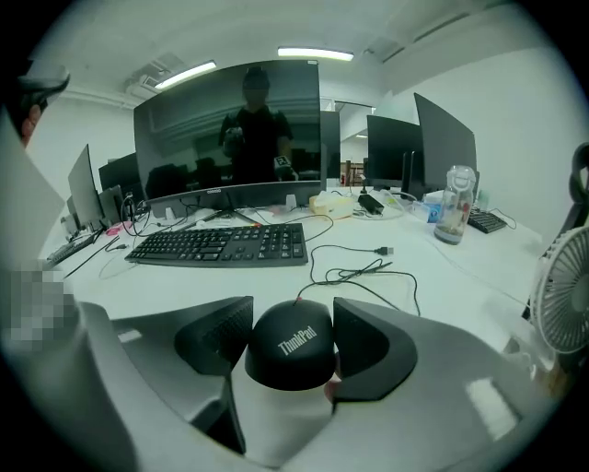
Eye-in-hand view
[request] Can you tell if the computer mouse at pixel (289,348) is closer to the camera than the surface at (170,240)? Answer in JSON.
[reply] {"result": true}
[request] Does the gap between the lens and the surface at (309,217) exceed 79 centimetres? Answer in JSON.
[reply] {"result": false}
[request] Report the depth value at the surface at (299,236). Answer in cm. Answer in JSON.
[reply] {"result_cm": 26.7}
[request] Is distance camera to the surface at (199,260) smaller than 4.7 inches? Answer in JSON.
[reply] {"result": false}
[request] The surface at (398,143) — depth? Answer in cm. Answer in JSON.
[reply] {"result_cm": 61.4}
